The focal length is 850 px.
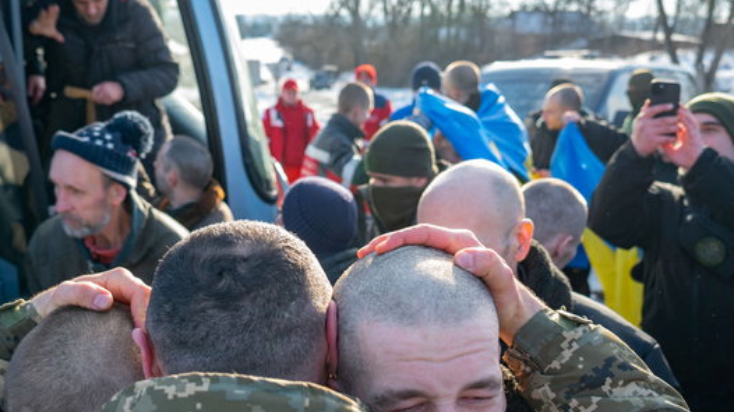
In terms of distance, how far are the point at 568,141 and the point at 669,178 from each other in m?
0.88

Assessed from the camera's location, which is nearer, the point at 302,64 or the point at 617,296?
the point at 617,296

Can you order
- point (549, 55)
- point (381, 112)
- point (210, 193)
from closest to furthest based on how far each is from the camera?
point (210, 193) → point (381, 112) → point (549, 55)

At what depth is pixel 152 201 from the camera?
14.0ft

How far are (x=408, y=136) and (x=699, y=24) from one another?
2461cm

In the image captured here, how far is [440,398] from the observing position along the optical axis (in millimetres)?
1360

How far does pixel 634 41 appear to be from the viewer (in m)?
27.5

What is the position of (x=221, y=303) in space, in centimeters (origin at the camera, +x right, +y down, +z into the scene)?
(-22, 15, 129)

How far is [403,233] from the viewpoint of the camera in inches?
60.1

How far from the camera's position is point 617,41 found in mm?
27619

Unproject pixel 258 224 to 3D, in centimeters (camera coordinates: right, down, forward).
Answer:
(-19, 3, 146)

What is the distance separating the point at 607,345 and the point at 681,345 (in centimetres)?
190

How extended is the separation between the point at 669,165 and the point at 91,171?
9.88ft

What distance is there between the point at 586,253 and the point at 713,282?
1.46 m

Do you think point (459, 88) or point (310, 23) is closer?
point (459, 88)

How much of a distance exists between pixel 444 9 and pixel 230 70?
24046mm

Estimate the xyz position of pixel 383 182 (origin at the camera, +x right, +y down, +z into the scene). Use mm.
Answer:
(71, -105, 3785)

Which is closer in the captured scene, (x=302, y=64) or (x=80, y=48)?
(x=80, y=48)

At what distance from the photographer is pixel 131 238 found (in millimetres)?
3290

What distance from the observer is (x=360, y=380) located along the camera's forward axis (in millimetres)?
1359

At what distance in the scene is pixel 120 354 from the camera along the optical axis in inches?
61.0

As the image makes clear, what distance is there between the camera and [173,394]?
106cm

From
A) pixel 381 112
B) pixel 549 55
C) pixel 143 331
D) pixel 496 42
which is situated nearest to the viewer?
pixel 143 331
